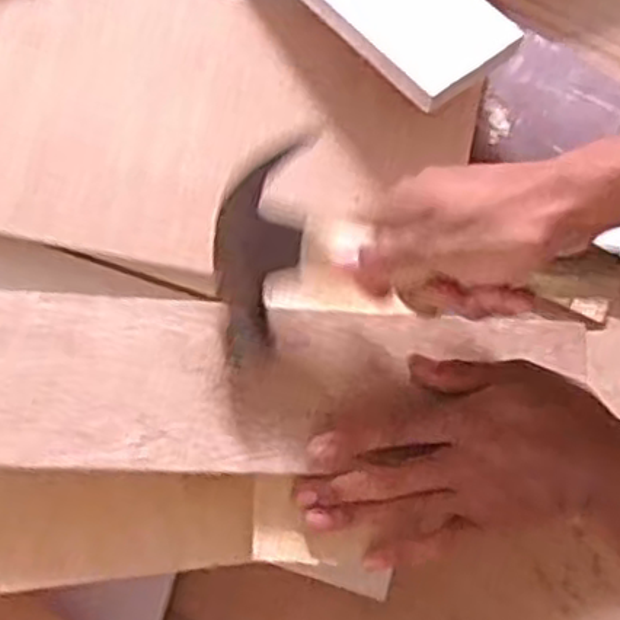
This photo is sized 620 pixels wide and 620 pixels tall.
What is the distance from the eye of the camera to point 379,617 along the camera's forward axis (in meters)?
0.612

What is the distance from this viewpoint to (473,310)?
0.481 metres

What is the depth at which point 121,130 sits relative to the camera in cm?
61.6

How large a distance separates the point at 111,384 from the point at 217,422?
0.063 meters

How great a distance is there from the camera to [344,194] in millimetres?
601

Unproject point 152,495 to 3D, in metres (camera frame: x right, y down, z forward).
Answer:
(-0.092, 0.108, 0.542)

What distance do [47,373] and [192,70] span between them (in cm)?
23.2

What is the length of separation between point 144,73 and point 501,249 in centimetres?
30.0

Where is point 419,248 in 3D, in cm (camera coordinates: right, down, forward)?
(5.5, -3.1, 45.3)

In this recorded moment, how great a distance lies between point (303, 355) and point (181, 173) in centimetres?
16.6

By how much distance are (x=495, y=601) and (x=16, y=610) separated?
0.995ft

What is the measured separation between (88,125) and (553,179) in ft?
1.062

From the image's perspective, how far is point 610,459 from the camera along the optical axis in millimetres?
501

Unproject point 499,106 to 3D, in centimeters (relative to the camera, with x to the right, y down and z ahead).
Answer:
(13.1, -14.0, 62.3)

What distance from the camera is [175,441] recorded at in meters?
0.515

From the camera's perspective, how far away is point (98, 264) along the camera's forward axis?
62.5 cm

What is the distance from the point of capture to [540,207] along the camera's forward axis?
436 millimetres

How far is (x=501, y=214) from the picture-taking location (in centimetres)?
44.0
